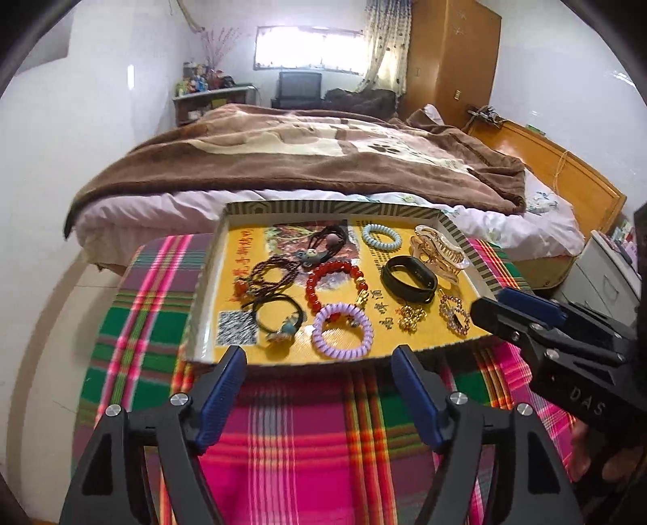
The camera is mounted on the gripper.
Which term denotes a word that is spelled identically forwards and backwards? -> A palindrome
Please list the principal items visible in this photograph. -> Bracelets, shallow box, plaid cloth, bed, blanket, cabinet, curtain, window, black grippers
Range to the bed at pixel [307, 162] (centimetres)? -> I'd estimate 65.3 centimeters.
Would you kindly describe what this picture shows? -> Black gripper jaws with blue tips are positioned before a shallow box of assorted bracelets and hair ties on a plaid-covered surface, with a bed and other bedroom furnishings behind it.
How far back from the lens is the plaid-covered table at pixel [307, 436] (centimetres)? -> About 15.7 centimeters.
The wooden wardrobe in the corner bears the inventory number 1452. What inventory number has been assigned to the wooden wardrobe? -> 1452
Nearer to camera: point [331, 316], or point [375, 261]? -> Point [331, 316] is in front.
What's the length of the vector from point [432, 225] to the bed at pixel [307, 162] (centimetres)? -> Roughly 43.8 centimeters in a straight line.
